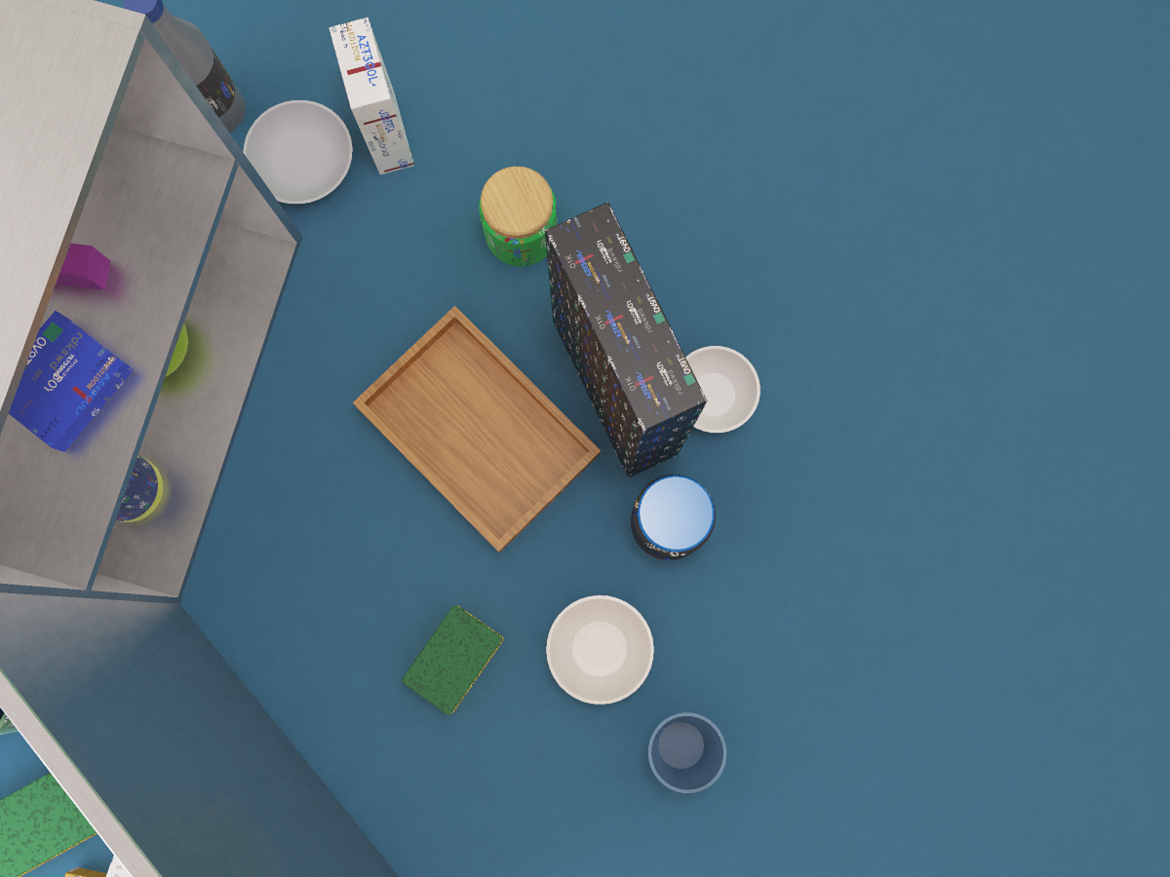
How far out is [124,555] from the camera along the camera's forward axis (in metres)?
1.22

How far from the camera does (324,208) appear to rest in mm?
1291

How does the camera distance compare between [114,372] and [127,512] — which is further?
[127,512]

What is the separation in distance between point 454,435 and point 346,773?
347 mm

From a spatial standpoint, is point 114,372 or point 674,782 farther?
point 674,782

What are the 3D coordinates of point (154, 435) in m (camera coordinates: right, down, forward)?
(-0.431, -0.003, 1.243)

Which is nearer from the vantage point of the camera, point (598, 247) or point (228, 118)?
point (598, 247)

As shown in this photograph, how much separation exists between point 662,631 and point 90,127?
699 mm

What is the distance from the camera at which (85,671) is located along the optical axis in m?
0.87

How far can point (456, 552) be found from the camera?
1.24 meters

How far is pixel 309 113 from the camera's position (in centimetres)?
128.8

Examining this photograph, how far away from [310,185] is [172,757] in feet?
2.07

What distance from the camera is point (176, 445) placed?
4.072ft

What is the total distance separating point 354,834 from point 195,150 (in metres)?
0.63

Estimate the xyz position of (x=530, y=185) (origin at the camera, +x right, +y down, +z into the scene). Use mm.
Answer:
(-52, -243, 1190)

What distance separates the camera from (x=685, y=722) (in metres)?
1.21

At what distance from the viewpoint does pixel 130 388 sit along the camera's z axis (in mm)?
1017

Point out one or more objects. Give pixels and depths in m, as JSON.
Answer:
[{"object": "box", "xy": [620, 340], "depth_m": 0.964}, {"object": "bowl", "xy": [724, 388], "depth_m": 1.259}]
